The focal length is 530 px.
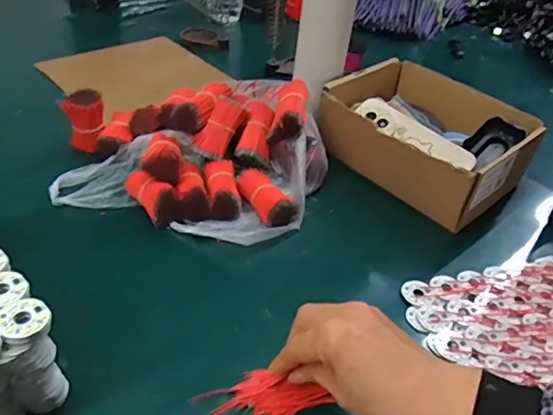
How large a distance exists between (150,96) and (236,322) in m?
0.41

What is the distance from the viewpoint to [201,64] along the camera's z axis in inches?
32.04

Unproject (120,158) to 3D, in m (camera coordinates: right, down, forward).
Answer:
(-0.173, -0.054, 0.593)

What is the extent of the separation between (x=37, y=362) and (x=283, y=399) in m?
0.17

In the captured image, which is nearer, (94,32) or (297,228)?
(297,228)

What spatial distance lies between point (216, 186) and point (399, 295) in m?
0.21

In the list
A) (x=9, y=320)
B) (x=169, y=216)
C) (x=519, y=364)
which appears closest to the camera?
(x=9, y=320)

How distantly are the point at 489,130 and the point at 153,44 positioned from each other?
0.53m

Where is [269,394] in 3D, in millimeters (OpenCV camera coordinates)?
(-6, 140, 400)

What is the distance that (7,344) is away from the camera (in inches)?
12.76

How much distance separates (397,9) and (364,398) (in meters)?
0.88

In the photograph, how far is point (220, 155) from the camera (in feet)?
1.88

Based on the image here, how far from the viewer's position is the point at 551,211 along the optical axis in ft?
1.98

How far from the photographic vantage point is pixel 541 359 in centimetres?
45.1

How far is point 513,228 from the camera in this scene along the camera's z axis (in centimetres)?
59.3

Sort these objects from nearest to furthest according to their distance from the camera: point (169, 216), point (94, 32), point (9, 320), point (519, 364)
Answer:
point (9, 320), point (519, 364), point (169, 216), point (94, 32)

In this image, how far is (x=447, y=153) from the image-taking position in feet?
2.01

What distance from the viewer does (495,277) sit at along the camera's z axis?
1.715 feet

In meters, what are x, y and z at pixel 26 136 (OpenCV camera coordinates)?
(-0.300, -0.085, 0.638)

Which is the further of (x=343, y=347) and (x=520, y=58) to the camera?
(x=520, y=58)

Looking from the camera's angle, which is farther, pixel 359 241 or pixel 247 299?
pixel 359 241

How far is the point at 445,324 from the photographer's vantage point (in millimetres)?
474

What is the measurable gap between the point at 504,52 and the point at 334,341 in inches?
36.38
